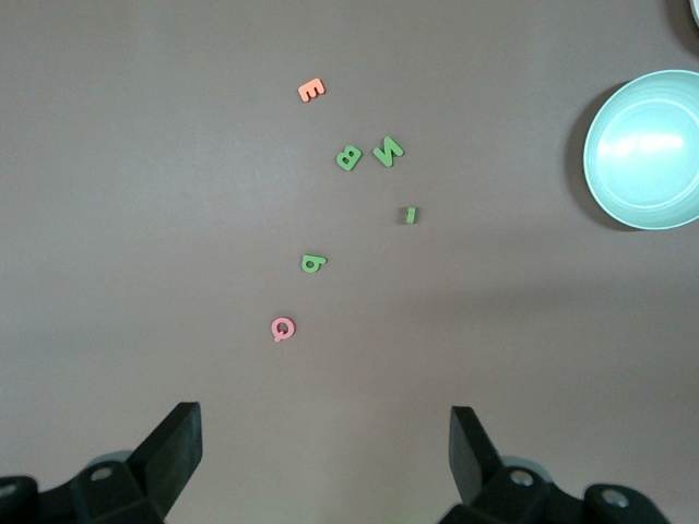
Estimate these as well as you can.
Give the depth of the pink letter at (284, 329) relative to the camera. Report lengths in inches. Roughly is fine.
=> Around 25 inches
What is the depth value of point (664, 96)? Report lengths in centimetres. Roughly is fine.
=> Around 54 centimetres
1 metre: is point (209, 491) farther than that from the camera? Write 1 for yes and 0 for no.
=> 0
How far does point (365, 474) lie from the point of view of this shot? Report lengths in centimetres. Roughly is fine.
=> Around 65 centimetres
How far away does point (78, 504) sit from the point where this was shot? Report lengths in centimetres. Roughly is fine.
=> Around 10 centimetres
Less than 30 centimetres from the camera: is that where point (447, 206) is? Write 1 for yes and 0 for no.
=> 0
